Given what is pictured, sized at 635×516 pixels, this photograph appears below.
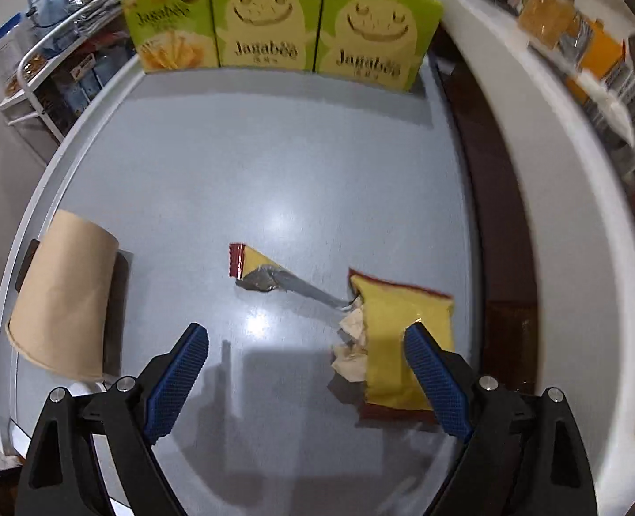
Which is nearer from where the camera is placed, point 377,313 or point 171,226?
point 377,313

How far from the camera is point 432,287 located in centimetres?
16.5

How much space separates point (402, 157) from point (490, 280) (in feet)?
0.381

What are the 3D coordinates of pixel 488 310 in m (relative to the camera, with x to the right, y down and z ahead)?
(0.112, 0.034, 0.150)

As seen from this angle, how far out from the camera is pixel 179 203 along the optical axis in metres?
0.168

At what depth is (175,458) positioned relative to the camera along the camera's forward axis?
11.2cm

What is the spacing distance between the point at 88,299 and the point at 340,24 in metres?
0.277

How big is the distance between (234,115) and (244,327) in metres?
0.171

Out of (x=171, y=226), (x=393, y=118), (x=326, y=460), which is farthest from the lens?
(x=393, y=118)

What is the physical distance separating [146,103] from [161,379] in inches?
10.49

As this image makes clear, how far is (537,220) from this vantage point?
93 millimetres

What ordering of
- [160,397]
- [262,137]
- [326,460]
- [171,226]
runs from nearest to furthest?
1. [160,397]
2. [326,460]
3. [171,226]
4. [262,137]

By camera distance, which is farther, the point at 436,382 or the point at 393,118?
the point at 393,118

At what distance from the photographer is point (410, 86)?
0.222 meters

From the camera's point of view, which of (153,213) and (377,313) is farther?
(153,213)

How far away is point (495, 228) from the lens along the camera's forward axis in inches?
5.86

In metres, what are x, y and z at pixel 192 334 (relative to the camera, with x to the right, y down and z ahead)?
(-0.048, 0.029, 0.094)

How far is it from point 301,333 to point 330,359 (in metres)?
0.022

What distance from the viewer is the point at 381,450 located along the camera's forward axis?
12.8 centimetres

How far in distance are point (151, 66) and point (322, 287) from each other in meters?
0.309

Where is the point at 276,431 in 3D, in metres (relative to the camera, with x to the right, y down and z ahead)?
(-0.022, 0.096, 0.127)

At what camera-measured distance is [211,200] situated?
0.171 meters

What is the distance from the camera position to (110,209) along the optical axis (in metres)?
0.161
